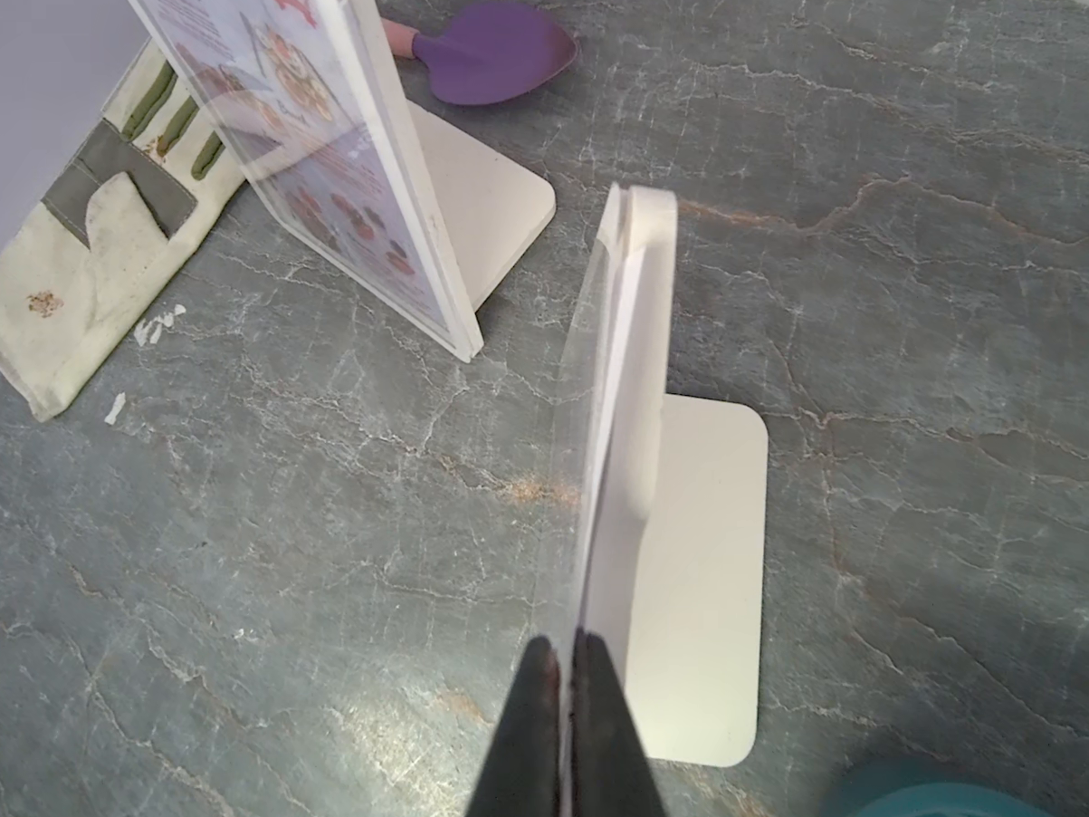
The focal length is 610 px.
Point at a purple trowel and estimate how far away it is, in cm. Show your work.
Location: (501, 52)
Endpoints: (423, 64), (573, 37)
Apparent size = sqrt((573 - 423)**2 + (64 - 37)**2) = 152 px
Real size ~ 9.9 cm
Depth = focal length * real size / apparent size = 610 * 9.9 / 152 = 39.7 cm
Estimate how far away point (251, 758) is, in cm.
31.1
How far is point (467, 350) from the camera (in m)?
0.325
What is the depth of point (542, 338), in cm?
33.5
